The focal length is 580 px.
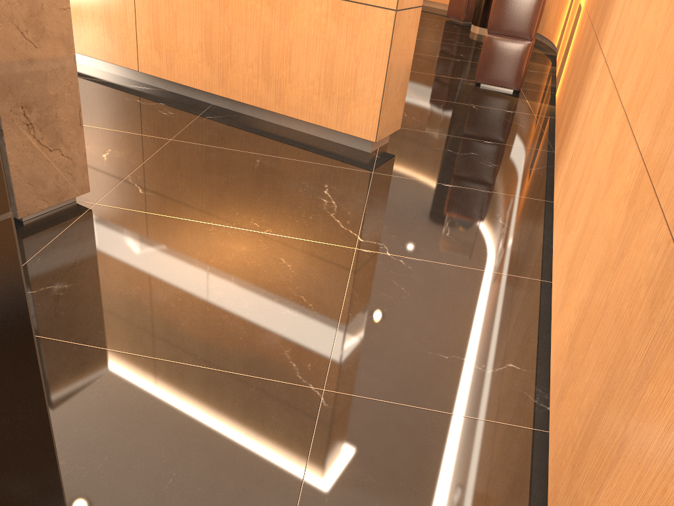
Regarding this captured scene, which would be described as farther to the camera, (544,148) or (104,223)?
(544,148)

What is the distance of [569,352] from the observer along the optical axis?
1.85 metres

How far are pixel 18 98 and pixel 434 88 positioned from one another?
4.16 meters

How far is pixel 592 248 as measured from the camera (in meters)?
1.92

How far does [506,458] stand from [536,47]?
8.05 m

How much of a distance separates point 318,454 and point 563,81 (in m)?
4.52

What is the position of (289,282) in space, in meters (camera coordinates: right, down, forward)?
(-0.21, 0.13, 2.54)

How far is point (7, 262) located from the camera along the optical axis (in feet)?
3.20

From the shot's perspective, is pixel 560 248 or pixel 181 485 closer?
pixel 181 485

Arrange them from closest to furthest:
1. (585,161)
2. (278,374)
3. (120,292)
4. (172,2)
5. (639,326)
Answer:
(639,326) < (278,374) < (120,292) < (585,161) < (172,2)

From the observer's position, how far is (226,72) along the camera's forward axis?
4280mm

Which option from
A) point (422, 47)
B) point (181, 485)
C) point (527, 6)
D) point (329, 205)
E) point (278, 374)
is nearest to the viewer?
point (181, 485)

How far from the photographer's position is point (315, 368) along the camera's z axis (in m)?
2.09

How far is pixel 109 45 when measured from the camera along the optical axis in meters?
4.74

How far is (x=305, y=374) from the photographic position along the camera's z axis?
2.06m

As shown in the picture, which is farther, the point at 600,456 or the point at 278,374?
the point at 278,374

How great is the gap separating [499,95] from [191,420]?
16.4 ft

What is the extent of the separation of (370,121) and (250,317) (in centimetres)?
201

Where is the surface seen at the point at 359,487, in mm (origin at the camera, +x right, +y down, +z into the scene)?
(64, 676, 1681)

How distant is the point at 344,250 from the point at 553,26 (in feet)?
23.9

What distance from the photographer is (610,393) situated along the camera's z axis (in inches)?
50.9

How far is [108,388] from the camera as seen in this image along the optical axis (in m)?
1.90

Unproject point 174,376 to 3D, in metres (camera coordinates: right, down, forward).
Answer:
(-0.55, 0.42, 1.98)
